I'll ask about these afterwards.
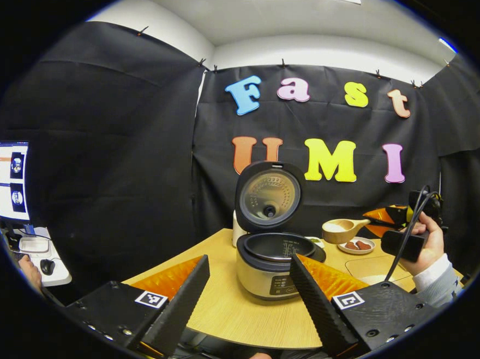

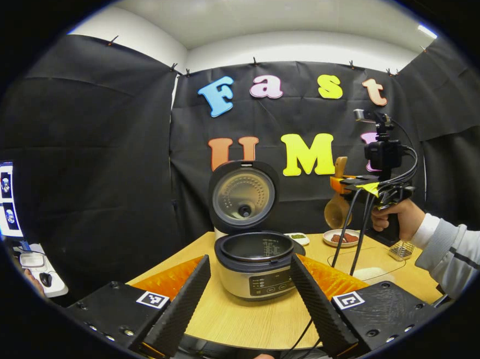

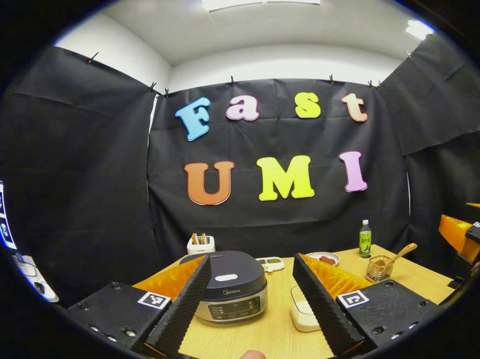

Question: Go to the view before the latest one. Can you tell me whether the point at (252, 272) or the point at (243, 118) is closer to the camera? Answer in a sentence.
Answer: When the point at (252, 272) and the point at (243, 118) are compared by distance to the camera, the closer is the point at (252, 272).

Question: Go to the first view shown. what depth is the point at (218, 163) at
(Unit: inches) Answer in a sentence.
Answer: As far as I can tell, the point at (218, 163) is 44.1 inches from the camera.

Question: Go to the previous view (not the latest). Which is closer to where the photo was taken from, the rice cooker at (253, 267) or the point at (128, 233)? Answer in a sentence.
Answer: Between the rice cooker at (253, 267) and the point at (128, 233), the lens is nearest to the rice cooker at (253, 267).

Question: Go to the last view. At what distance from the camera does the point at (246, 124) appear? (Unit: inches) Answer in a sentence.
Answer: The distance between the lens and the point at (246, 124) is 44.9 inches.

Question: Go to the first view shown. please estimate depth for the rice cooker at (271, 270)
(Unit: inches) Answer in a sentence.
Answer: The rice cooker at (271, 270) appears at a camera distance of 12.7 inches.

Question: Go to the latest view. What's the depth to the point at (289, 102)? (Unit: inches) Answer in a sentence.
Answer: The point at (289, 102) lies at roughly 43.5 inches from the camera.

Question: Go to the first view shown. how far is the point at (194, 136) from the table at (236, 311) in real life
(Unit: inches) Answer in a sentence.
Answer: The point at (194, 136) lies at a distance from the table at (236, 311) of about 44.5 inches.

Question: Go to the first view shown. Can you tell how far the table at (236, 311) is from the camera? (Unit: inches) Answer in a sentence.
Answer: Measured from the camera, the table at (236, 311) is 11.6 inches away.

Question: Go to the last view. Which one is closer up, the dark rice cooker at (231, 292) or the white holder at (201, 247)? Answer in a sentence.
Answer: Depth-wise, of the dark rice cooker at (231, 292) and the white holder at (201, 247), the nearer is the dark rice cooker.

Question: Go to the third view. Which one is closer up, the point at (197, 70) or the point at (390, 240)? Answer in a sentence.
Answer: From the camera's viewpoint, the closer of the point at (197, 70) and the point at (390, 240) is the point at (390, 240).

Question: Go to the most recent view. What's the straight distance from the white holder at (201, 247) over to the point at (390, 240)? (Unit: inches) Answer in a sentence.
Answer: The 3D distance between the white holder at (201, 247) and the point at (390, 240) comes to 48.1 inches.

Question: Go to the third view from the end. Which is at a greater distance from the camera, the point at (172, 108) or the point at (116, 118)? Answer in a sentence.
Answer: For the point at (172, 108) versus the point at (116, 118), the deeper object is the point at (172, 108).

